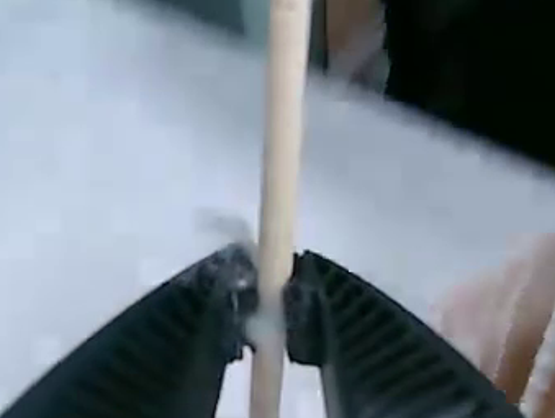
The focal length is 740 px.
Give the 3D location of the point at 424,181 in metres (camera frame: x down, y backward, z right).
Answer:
(-0.018, -0.487, 0.098)

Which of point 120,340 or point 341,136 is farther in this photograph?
point 341,136

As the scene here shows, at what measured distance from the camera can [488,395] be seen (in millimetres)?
95

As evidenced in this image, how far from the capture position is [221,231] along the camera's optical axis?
46.3cm

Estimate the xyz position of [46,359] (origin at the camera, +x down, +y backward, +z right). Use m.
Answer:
(0.080, -0.408, -0.123)

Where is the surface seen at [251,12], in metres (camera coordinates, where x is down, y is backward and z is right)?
(-0.307, -1.137, -0.041)

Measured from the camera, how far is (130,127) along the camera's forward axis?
20.82 inches

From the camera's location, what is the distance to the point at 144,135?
1.716 feet

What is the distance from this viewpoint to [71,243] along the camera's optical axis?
0.46 m

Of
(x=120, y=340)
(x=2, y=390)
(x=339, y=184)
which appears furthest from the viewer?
(x=339, y=184)

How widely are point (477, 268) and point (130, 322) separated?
0.36 meters

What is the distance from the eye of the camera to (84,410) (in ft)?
0.30

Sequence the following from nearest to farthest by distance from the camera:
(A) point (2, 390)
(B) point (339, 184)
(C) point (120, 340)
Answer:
(C) point (120, 340), (A) point (2, 390), (B) point (339, 184)

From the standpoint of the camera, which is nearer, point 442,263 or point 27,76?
point 442,263

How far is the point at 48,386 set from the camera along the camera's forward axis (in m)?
0.10

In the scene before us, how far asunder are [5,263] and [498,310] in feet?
1.00

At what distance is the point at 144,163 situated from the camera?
0.50 m

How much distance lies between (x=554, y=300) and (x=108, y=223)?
294 millimetres

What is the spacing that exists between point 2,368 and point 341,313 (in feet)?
1.10

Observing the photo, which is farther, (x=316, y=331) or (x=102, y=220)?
(x=102, y=220)

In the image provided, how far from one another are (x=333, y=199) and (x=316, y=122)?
75 mm

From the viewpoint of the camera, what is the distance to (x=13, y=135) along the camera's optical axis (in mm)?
527

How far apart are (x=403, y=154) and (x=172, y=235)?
16.6 cm
